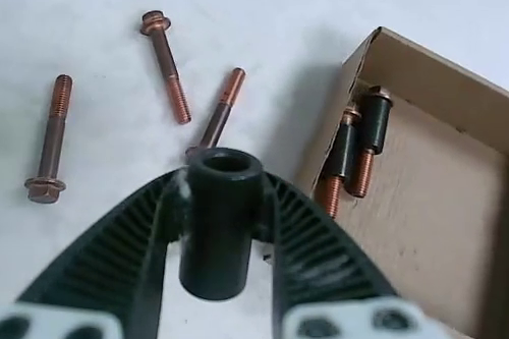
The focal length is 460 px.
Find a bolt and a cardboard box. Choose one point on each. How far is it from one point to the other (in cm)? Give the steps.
Bolt: pixel (154, 21), depth ≈ 29.0 cm
Cardboard box: pixel (453, 220), depth ≈ 29.9 cm
Difference in the image plane ≈ 23.1 cm
Depth difference = 29.9 − 29.0 = 0.9 cm
Distance = √(difference in the image plane² + depth difference²) = √(23.1² + 0.9²) = 23.1 cm
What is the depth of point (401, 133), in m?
0.31
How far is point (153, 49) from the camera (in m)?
0.30
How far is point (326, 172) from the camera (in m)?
0.28
